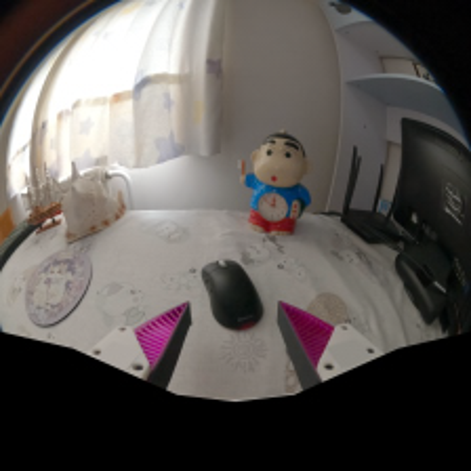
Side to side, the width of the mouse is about 5.9 cm.
